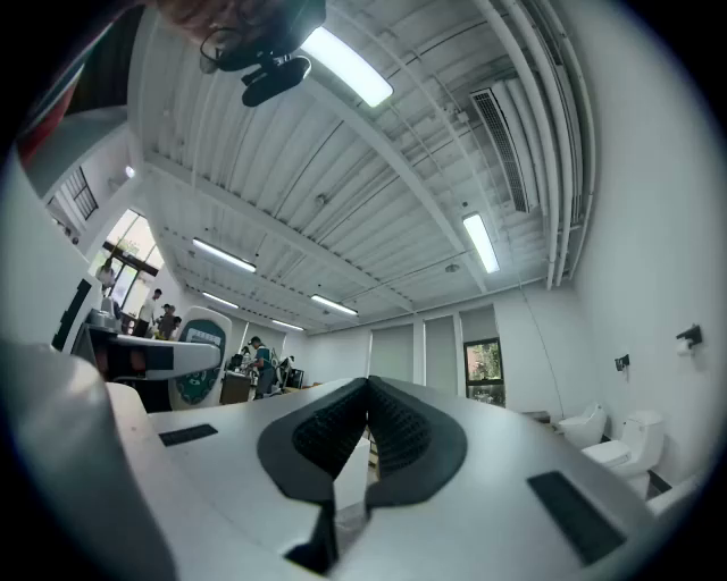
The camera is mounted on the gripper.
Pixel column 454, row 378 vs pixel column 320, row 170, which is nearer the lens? Pixel column 320, row 170
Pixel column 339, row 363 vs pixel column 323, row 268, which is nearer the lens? Pixel column 323, row 268
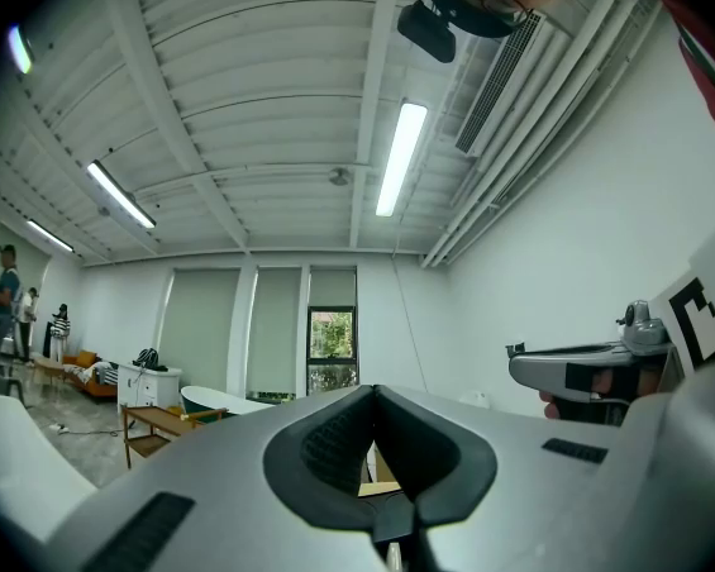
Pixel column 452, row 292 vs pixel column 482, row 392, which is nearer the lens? Pixel column 482, row 392
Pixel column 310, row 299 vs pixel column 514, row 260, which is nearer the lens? Pixel column 514, row 260
